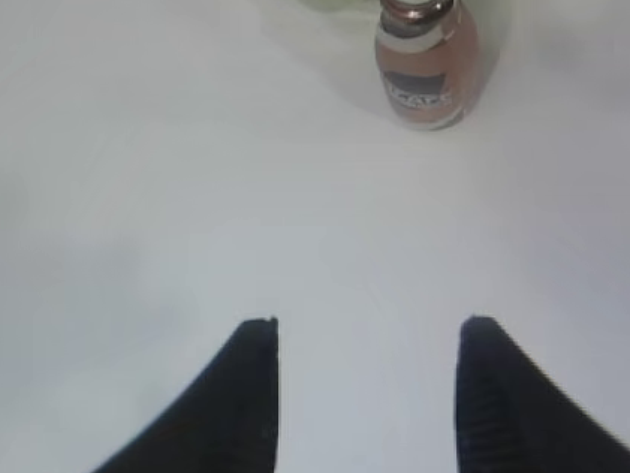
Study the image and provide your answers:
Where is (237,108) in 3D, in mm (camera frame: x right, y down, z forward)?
(-52, -86, 490)

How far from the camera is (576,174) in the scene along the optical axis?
1.428 feet

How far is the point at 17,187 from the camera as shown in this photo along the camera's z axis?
514 mm

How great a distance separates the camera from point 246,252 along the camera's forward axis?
47.1 centimetres

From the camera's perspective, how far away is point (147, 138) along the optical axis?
500 millimetres

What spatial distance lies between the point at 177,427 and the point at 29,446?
438 mm

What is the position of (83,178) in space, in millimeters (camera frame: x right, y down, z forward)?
(-156, -39, 505)

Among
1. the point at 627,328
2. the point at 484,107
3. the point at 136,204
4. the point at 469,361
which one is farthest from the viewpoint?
the point at 136,204

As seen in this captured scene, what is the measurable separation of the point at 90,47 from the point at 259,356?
46.9cm

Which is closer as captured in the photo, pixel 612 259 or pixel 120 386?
pixel 612 259

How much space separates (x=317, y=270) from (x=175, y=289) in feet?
0.30

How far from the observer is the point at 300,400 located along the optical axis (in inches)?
17.64

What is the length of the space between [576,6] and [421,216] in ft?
0.55

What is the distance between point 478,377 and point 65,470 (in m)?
0.43

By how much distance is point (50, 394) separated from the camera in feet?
1.58

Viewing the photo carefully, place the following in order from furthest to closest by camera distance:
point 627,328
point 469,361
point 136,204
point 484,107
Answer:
point 136,204, point 484,107, point 627,328, point 469,361

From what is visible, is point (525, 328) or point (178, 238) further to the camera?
point (178, 238)

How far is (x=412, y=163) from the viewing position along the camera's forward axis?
1.502ft

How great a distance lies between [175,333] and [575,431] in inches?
15.96

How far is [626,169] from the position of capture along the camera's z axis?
430mm

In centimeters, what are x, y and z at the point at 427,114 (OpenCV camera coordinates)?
(6.5, -7.1, 42.3)

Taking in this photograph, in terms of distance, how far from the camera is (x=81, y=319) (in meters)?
0.49

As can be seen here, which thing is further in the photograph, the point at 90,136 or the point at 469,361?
the point at 90,136
